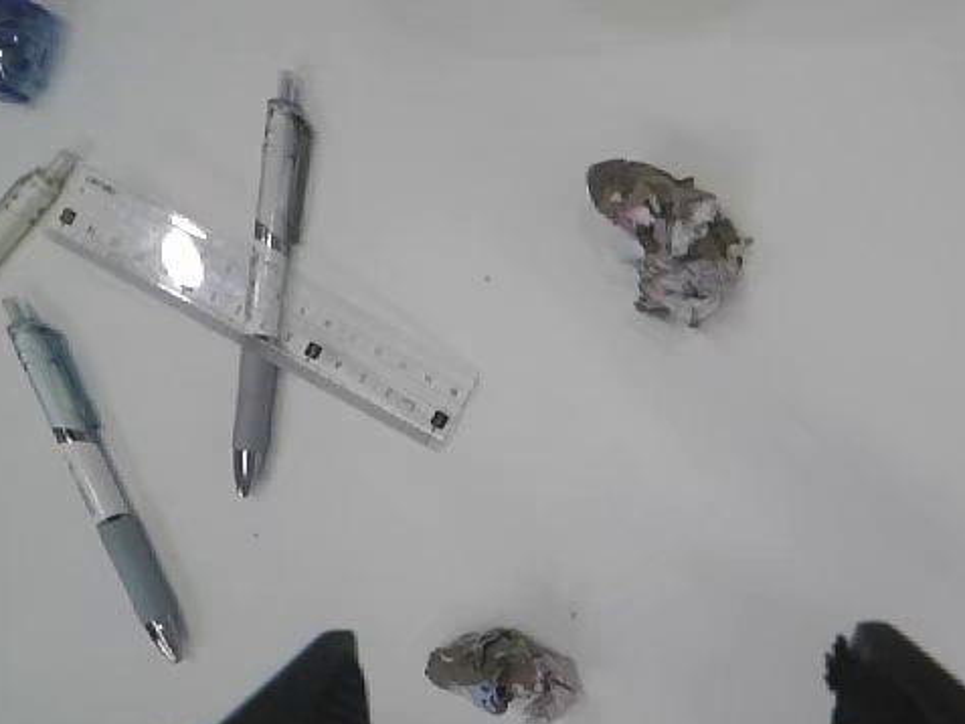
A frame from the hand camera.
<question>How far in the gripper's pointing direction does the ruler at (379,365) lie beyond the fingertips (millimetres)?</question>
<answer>226 millimetres more.</answer>
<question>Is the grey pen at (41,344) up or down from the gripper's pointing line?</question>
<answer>It's down in the gripper's frame.</answer>
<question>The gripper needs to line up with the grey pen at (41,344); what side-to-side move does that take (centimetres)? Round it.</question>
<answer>Looks like 20 centimetres left.</answer>
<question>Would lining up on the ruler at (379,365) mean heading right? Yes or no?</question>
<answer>no</answer>
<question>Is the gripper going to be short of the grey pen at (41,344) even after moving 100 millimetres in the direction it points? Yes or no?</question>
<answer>yes</answer>
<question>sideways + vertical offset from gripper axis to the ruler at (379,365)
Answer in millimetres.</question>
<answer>It's 70 millimetres left and 43 millimetres down in the gripper's frame.</answer>
